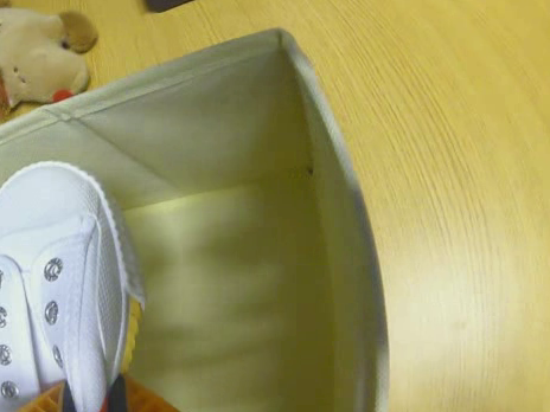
When you look at this picture and think about how far things are from the camera, which would you say is nearer, the plush toy near column 25, row 55 or the shoe near column 46, row 288? Reply in plain English.
the shoe

Let me know whether point column 315, row 361 is farther from the camera than 0.18m. Answer yes or no.
Yes

Camera-to-point column 24, row 388 range? Round it. Reply in plain English.
That's 0.11m.

From where this photo was taken, how far away is point column 305, row 167? Round it. Reply in plain English.
Roughly 0.28m from the viewpoint.

Less than 0.1m from the camera: is that where point column 225, row 374 is? Answer yes or no.
No

how far is it the plush toy near column 25, row 55 to the shoe near column 46, row 288
Round it. Reply in plain English.
It's about 0.32m.

I want to know how far point column 30, row 368 is from the camera. Round it. Reply in plain English.
0.11m or so.

